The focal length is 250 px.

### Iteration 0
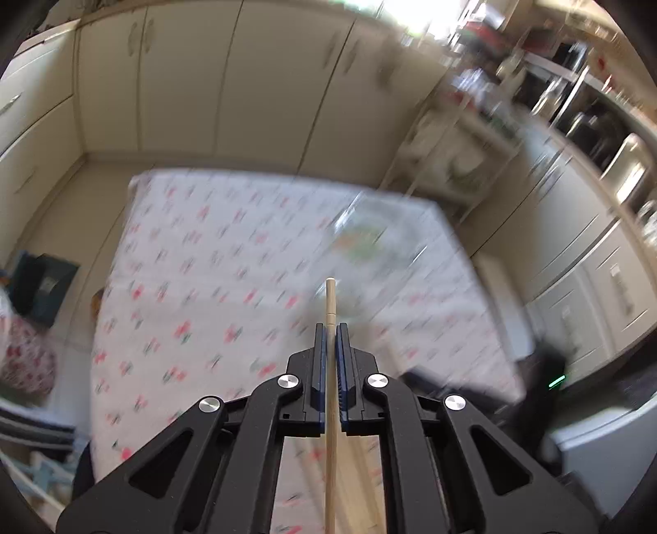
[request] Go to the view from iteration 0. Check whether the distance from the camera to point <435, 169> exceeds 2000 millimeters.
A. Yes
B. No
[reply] B

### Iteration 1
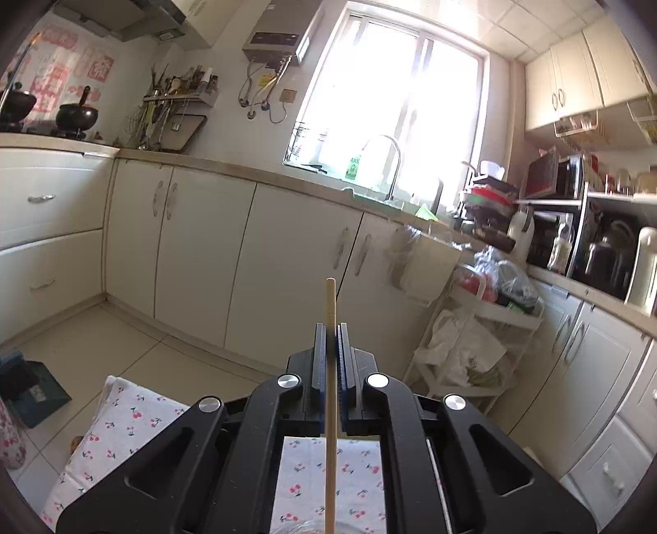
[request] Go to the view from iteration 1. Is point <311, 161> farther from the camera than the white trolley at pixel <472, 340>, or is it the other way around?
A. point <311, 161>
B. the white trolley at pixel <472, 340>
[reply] A
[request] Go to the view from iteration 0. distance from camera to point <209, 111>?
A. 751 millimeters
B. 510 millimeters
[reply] A
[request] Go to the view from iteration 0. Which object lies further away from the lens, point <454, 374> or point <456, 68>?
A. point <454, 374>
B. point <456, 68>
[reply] B
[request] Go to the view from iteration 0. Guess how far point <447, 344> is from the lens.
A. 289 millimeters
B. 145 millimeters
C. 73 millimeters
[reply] A
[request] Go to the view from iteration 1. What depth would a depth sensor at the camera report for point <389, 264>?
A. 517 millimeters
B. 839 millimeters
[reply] B
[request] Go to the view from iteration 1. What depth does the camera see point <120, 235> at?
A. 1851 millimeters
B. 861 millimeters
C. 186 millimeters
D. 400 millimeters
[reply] B
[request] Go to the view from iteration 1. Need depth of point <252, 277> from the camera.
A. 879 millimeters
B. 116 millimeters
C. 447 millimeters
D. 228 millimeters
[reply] A
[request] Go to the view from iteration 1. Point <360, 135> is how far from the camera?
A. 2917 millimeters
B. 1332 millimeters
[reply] B
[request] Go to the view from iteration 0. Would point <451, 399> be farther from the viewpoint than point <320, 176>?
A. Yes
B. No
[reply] B
